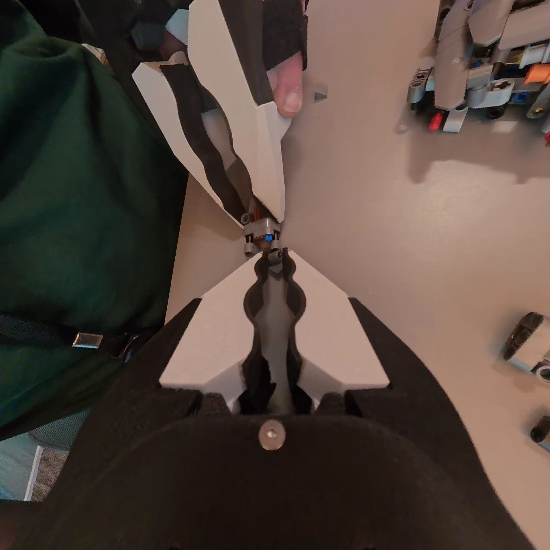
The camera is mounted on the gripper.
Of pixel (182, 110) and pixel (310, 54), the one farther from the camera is pixel (310, 54).
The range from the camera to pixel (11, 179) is 129 millimetres.
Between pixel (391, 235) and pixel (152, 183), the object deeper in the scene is pixel (152, 183).
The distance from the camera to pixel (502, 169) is 120 millimetres.
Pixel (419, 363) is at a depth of 69 millimetres.
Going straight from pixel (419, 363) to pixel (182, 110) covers 159 millimetres.
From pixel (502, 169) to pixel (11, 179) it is 266 millimetres.
